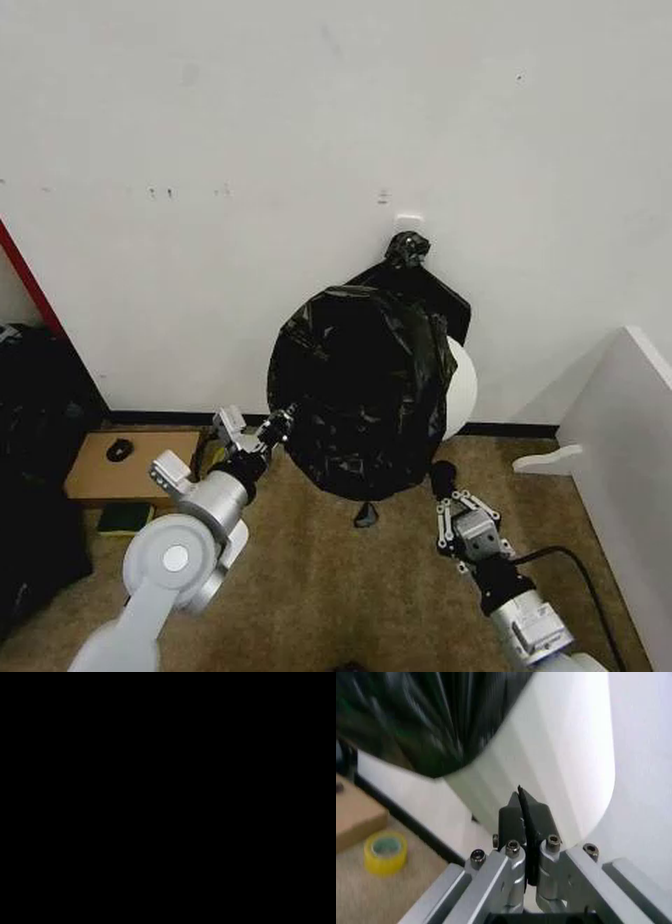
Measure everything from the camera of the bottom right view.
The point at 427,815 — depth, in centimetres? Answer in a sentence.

The point at 427,815 lies at roughly 66.5 centimetres from the camera.

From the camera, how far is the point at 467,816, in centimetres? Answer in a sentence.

In this image, the depth of the point at 467,816 is roughly 59.5 centimetres.

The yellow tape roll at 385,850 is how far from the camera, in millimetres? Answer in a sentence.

In camera coordinates, the yellow tape roll at 385,850 has a depth of 573 millimetres.

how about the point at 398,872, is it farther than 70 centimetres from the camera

no

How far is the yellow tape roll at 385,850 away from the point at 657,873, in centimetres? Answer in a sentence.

The estimated distance from the point at 657,873 to the yellow tape roll at 385,850 is 78.9 centimetres.

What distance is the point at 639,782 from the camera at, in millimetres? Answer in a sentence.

From the viewpoint of this photo, the point at 639,782 is 398 millimetres away.

